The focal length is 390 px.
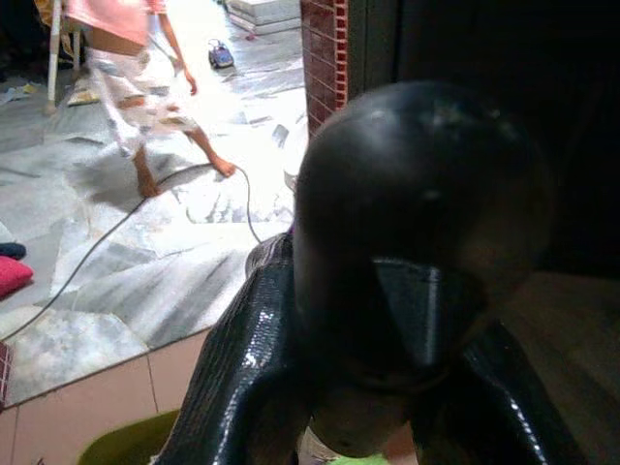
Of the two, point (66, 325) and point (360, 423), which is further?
point (66, 325)

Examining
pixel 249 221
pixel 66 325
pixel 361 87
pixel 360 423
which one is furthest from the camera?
pixel 249 221

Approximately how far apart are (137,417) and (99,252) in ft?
1.96

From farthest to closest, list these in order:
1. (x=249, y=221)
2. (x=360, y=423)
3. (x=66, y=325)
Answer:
(x=249, y=221), (x=66, y=325), (x=360, y=423)

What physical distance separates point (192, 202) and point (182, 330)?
548 millimetres

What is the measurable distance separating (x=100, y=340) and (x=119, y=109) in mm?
720

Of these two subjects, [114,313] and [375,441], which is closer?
[375,441]

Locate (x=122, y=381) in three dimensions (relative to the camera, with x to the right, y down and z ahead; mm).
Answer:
(-444, 362, 924)

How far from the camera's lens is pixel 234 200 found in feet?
4.65

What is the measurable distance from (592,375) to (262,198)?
1.05 m

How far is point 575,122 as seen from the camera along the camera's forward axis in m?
0.82

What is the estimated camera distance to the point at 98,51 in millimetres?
1230

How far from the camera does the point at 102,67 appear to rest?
4.041 ft

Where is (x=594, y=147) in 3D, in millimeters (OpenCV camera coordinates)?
(609, -172, 842)

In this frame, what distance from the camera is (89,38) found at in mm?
1222

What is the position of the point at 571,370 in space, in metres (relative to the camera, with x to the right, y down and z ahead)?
(0.569, 0.311, 0.856)

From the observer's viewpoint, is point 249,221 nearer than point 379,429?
No

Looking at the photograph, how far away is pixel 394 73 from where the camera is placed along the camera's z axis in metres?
0.81

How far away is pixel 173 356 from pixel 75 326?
0.31 m

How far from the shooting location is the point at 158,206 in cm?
142.1

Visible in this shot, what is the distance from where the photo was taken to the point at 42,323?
1.06 meters

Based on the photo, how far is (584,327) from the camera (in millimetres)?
926

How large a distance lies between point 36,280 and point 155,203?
17.22 inches
